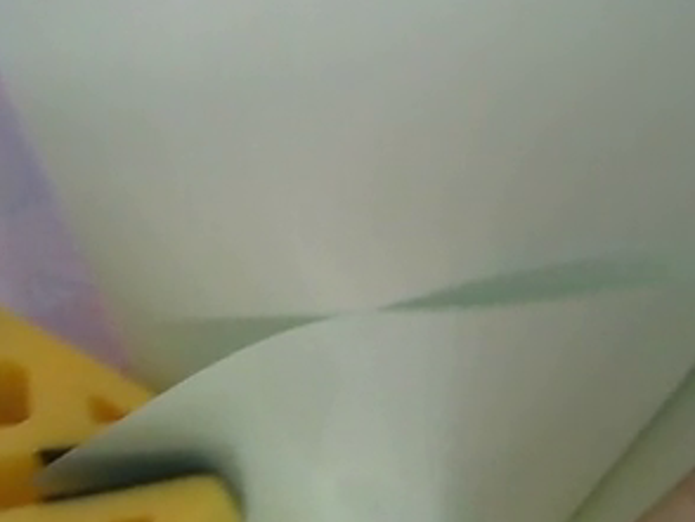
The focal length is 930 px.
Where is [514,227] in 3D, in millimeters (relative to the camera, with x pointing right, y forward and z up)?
(14, 78, 3)

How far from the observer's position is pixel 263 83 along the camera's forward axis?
0.10 metres

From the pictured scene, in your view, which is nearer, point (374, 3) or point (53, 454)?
point (374, 3)

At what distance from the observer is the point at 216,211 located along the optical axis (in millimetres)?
107

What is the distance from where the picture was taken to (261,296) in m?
0.11

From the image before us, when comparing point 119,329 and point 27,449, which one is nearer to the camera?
point 27,449

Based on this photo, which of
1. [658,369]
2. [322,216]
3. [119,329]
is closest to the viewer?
[658,369]

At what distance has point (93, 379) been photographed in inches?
4.80

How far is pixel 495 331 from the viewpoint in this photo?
0.08 metres

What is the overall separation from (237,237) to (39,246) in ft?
0.18

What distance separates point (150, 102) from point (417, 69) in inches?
1.66

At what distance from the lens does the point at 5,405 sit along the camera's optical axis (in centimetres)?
12.3

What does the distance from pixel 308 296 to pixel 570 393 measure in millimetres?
33

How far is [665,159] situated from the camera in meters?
0.07

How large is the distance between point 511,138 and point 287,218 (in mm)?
31

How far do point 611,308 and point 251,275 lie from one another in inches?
1.82

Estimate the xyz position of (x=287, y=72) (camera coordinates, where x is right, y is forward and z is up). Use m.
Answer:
(-0.006, 0.092, 0.018)

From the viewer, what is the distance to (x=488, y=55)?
75 mm

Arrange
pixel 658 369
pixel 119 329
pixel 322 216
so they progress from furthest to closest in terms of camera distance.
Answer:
pixel 119 329
pixel 322 216
pixel 658 369

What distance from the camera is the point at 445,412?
3.54 inches

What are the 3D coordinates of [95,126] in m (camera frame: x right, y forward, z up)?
(-0.032, 0.122, 0.017)

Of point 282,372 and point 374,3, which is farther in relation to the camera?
point 282,372
